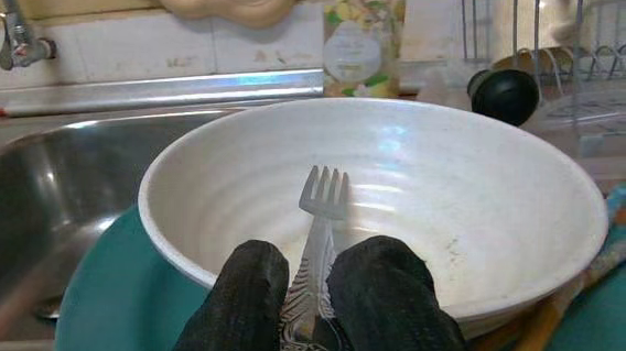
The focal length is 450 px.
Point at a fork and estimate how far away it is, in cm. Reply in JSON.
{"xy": [315, 348], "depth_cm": 9.1}
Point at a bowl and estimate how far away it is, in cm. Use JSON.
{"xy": [502, 216], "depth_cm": 18.3}
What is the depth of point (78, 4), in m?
0.574
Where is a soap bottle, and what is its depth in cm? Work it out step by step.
Pixel: (365, 13)
Opposite edges: (324, 24), (401, 26)
Apparent size = √((401 - 324)² + (26 - 24)²) = 77 px
Physical size ≈ 7.4 cm
Distance = focal length · physical size / apparent size = 450 · 7.4 / 77 = 43.2 cm
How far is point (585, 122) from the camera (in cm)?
31.6
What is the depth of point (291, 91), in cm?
54.2
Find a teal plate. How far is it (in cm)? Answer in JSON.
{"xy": [130, 304], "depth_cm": 18.0}
